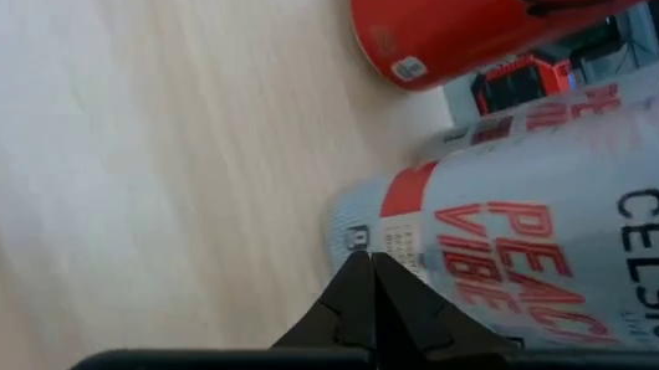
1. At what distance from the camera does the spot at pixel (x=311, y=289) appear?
143 millimetres
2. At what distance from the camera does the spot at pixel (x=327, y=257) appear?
149 millimetres
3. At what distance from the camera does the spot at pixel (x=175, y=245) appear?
117 millimetres
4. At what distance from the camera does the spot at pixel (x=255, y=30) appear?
149 millimetres
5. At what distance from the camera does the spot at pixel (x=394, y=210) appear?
115 millimetres
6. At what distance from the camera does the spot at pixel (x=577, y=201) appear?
76 millimetres
